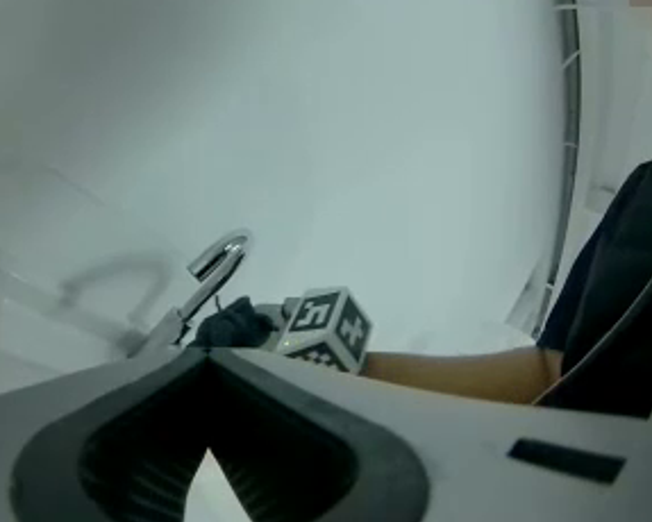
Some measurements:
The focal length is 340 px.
The distance between the camera and the dark cloth @ (232, 325) comes out to 425 millimeters.
The picture puts the spot at (196, 171) at a depth of 444 millimeters.
Between the spot at (180, 214) and the spot at (60, 273), the object deeper in the scene is the spot at (180, 214).
